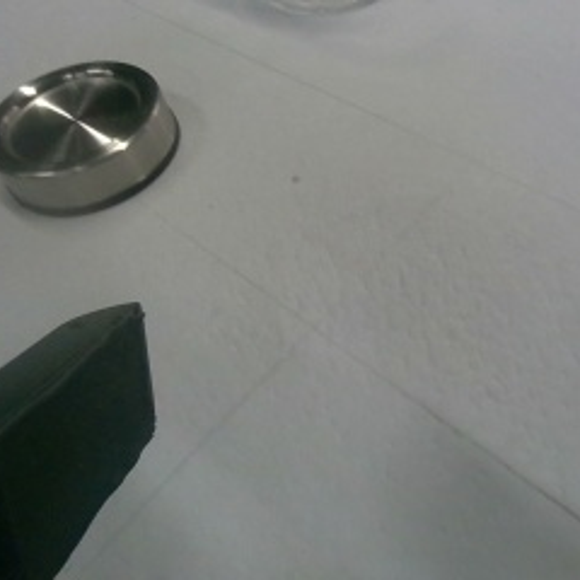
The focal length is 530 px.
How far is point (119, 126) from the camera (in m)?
0.204
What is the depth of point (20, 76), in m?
0.260
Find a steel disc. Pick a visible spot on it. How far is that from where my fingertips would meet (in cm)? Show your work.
Where the fingertips would meet: at (403, 320), depth ≈ 11.2 cm
Steel disc: at (78, 134), depth ≈ 20.4 cm
Ahead = object depth − fingertip depth = 20.4 − 11.2 = 9.2 cm
Right of the fingertips ≈ -11.9 cm
Down from the fingertips ≈ -6.7 cm
Total distance = √(ahead² + right² + down²) = √(9.2² + (-11.9)² + (-6.7)²) = 16.5 cm
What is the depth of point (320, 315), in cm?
17.3
